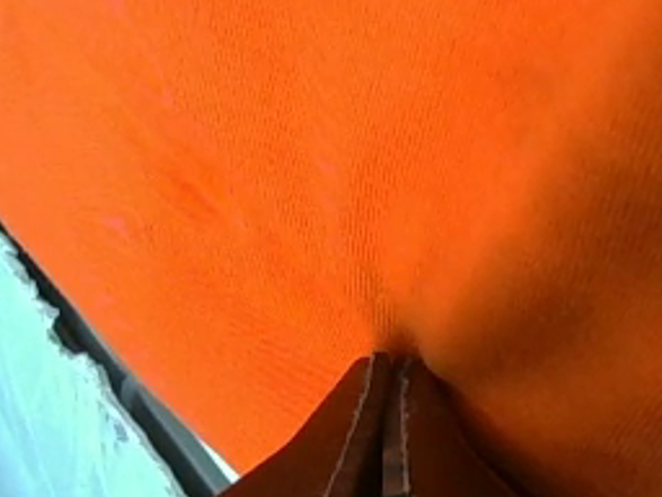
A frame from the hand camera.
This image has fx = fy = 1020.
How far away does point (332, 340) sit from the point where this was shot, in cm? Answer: 14.9
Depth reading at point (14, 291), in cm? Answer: 27.5
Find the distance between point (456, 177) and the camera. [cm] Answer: 11.0
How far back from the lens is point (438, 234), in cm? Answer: 11.6
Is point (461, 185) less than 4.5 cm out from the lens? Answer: Nope
